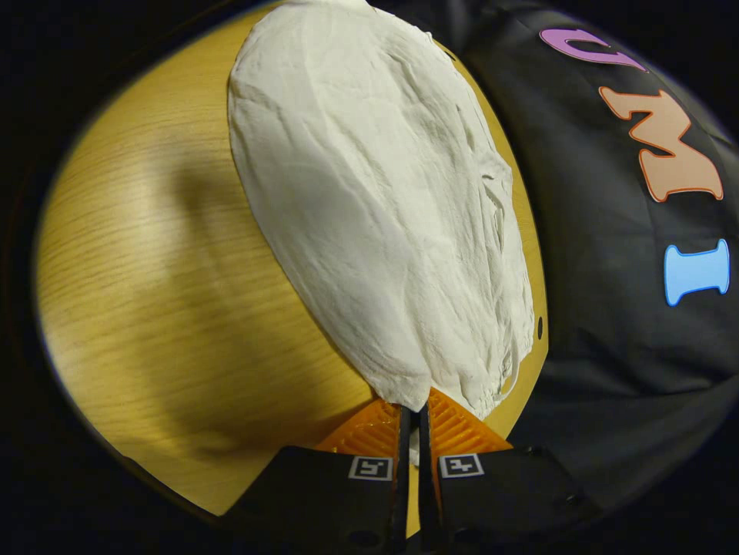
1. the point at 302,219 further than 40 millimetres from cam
Yes.
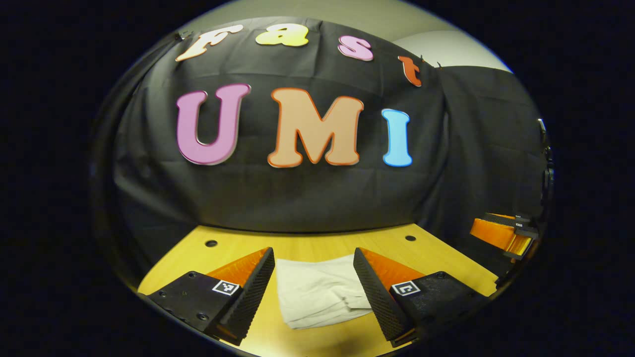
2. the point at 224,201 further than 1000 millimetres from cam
No.
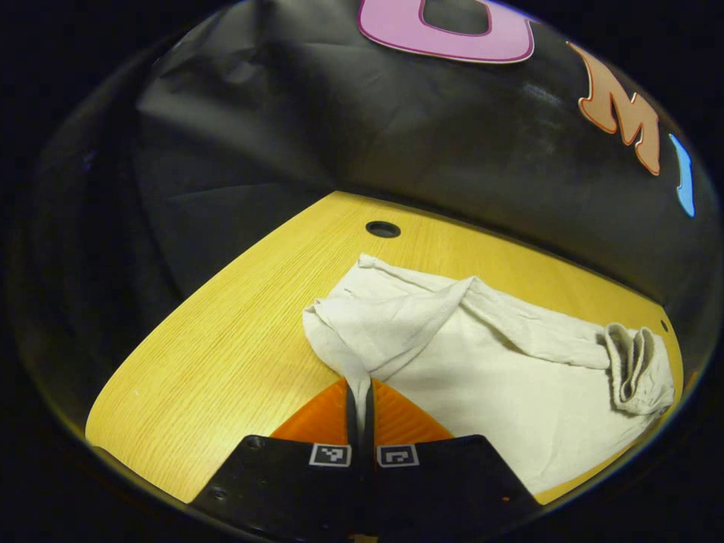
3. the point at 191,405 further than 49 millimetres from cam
Yes.
